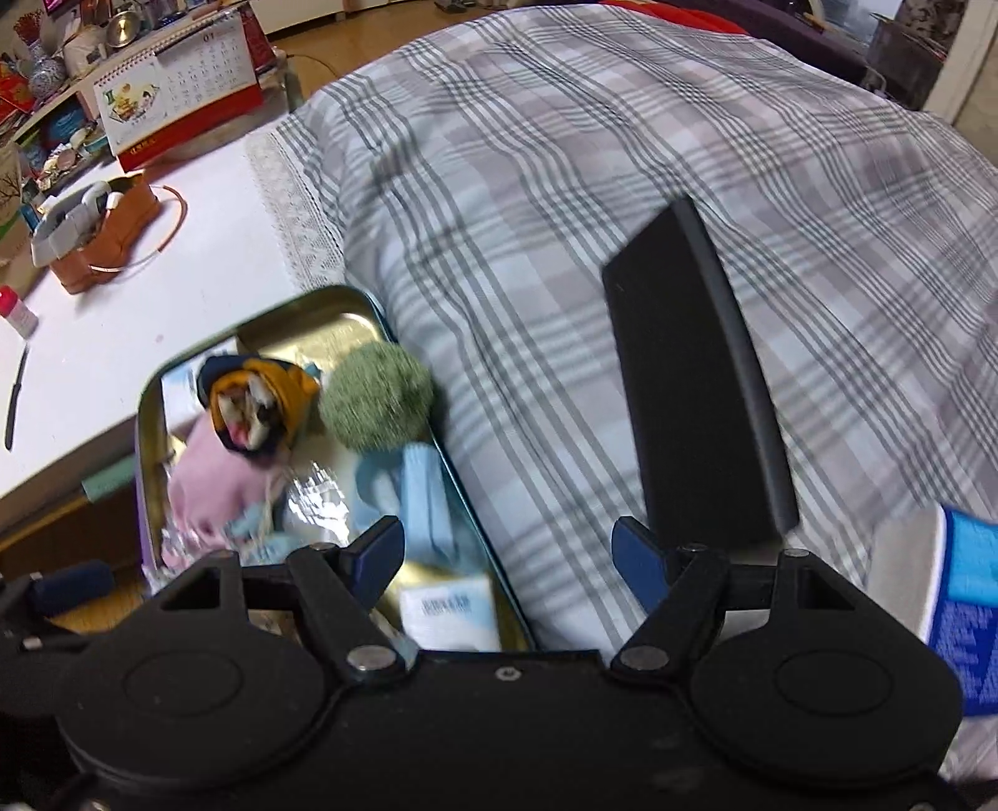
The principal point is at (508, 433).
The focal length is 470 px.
<question>With the camera at the origin and axes x right, y down, z forward, what are the coordinates of the green fuzzy ball in cm?</question>
<answer>(-6.9, -0.6, 22.8)</answer>
